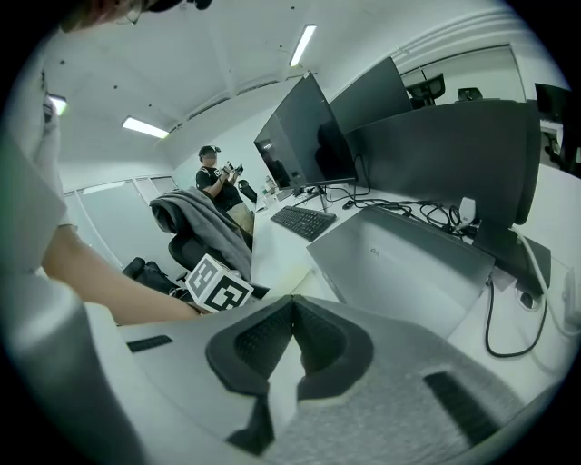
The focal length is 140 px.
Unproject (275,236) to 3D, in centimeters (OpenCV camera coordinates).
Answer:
(-7.4, 3.8, 62.6)

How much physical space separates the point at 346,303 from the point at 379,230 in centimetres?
19.7

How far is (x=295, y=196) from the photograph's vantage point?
994 mm

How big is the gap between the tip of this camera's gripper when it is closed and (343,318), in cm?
5.4

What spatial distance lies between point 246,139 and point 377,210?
3974 mm

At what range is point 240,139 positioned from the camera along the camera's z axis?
318.0cm

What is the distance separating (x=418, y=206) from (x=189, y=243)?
694 millimetres

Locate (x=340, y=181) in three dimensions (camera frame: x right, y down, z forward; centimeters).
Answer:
(17.6, -16.9, 45.9)

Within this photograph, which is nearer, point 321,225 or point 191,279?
point 191,279

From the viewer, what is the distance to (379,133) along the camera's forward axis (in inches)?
12.22

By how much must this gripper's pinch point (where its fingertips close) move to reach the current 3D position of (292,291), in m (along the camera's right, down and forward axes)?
(0.010, 0.103, 0.216)

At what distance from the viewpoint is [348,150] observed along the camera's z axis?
1.187ft

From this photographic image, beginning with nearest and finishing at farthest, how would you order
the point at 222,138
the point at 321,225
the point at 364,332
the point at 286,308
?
1. the point at 364,332
2. the point at 286,308
3. the point at 321,225
4. the point at 222,138

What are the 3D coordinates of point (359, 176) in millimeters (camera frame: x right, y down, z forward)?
(292, -224, 537)

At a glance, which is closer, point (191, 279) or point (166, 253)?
point (191, 279)

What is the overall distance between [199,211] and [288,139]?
0.46m

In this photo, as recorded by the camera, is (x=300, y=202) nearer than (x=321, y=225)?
No

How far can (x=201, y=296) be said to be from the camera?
0.16m

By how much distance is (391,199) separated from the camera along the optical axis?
1.312 ft

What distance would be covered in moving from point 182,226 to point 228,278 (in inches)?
12.51

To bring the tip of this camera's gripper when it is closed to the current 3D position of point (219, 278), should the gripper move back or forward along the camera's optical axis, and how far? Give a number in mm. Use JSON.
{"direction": "forward", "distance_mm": 69}

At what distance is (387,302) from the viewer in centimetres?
17.6

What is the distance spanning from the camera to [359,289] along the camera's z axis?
0.22 meters

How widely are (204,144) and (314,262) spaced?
429.4 centimetres

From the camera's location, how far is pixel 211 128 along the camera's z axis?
2932 mm

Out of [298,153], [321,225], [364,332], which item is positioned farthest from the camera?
[298,153]

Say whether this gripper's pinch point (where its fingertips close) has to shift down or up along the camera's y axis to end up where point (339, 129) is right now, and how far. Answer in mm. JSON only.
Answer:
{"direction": "up", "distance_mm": 340}
